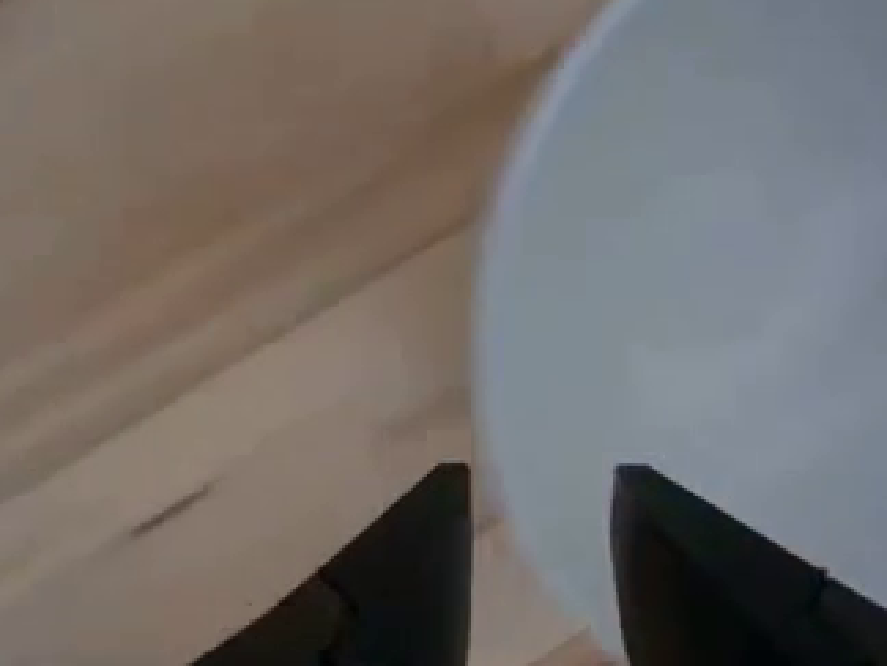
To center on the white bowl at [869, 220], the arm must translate right.
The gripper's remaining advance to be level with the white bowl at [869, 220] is 10.8 cm.
